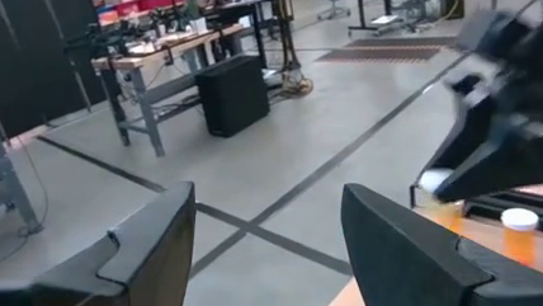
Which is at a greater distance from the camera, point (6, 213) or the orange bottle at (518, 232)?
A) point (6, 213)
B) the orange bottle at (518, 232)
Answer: A
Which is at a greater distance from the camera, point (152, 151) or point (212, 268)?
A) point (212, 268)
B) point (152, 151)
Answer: B
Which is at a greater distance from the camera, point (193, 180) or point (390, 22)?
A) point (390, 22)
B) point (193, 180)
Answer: A
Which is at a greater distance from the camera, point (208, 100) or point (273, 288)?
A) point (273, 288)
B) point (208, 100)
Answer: B
